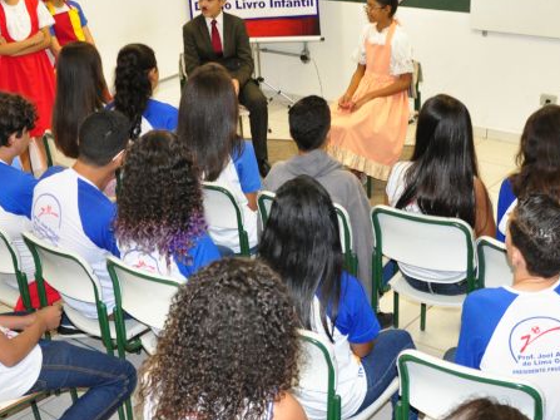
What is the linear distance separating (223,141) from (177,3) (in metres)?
3.99

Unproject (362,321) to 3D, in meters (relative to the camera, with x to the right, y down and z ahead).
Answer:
(0.27, 0.36, 2.69)

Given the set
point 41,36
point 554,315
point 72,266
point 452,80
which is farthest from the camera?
point 452,80

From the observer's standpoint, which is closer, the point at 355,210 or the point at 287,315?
the point at 287,315

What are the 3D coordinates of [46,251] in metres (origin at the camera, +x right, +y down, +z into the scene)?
(-0.88, 0.16, 3.10)

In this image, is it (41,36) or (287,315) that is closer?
(287,315)

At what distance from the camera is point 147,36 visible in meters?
7.43

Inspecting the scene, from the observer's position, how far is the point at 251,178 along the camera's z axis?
4.16 m

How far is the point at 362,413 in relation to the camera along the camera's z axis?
9.10ft

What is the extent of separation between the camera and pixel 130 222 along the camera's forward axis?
304 centimetres

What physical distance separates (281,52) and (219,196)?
406 centimetres

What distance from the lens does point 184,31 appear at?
6062mm

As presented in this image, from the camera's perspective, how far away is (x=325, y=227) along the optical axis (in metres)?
2.60

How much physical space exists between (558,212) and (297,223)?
764 mm

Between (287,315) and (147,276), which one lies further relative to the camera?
(147,276)

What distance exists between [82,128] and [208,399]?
5.89 ft

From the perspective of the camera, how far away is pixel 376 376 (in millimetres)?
2847

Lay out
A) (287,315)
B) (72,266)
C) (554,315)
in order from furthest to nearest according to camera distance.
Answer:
(72,266), (554,315), (287,315)

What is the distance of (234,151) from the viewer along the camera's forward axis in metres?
4.08

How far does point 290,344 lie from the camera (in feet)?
6.46

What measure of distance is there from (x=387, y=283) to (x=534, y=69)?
303 centimetres

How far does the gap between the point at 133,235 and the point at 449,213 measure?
134 centimetres

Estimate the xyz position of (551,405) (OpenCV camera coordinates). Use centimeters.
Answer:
(80, 57, 244)
